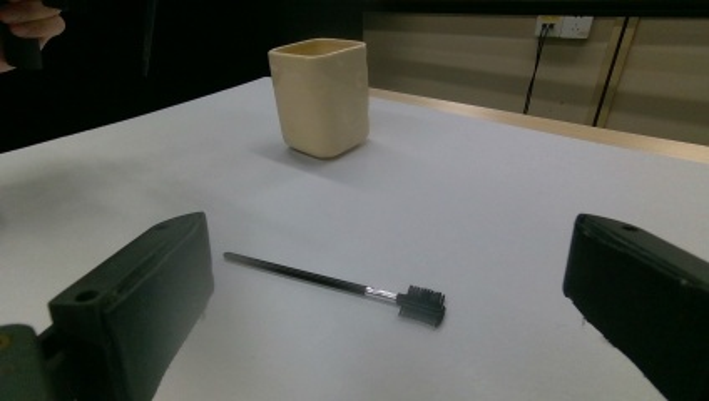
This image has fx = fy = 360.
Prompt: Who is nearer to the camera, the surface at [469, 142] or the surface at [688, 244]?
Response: surface at [688, 244]

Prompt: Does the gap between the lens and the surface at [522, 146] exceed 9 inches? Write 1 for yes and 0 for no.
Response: 1

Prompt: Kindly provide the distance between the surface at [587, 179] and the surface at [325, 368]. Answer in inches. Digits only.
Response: 11.3

